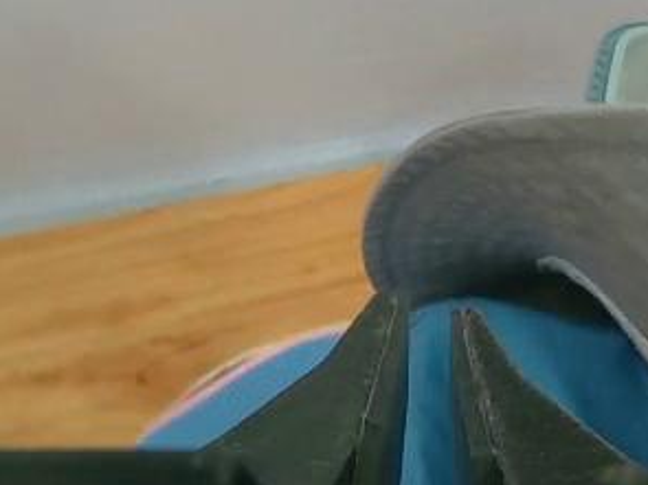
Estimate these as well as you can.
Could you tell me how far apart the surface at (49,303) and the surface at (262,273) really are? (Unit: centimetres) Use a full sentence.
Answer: A string stretched from the surface at (49,303) to the surface at (262,273) would measure 14.4 centimetres.
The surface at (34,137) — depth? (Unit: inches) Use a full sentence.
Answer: Along the camera's viewing axis, the surface at (34,137) is 25.0 inches out.
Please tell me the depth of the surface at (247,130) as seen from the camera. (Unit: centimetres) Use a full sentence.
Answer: From where the picture was taken, the surface at (247,130) is about 69.4 centimetres away.
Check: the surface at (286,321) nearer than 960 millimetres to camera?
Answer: Yes
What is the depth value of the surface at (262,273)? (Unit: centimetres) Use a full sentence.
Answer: The surface at (262,273) is at a depth of 63.5 centimetres.
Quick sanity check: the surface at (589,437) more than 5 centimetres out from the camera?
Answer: Yes
